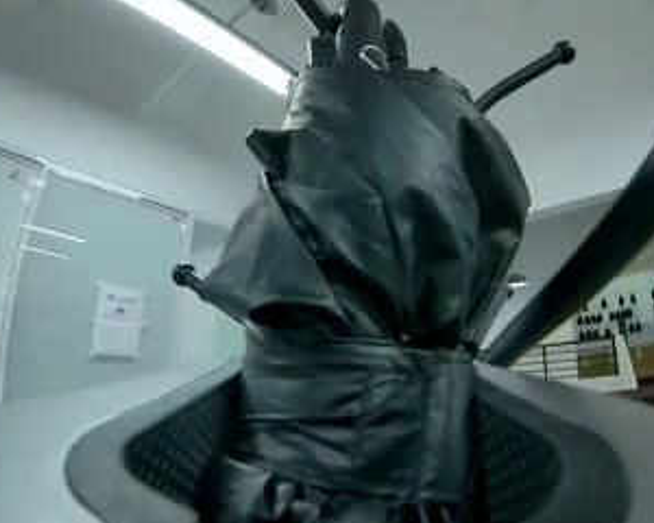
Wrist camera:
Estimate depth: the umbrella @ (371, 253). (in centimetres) Around 9.7 centimetres.
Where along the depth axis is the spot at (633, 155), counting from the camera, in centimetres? Depth: 149.9 centimetres.
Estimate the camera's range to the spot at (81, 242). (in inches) Roughly 77.7 inches.
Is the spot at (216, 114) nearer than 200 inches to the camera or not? Yep
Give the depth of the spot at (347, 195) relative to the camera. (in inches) 3.8 inches, roughly.
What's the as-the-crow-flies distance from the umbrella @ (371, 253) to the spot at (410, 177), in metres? Straight line: 0.027 metres.
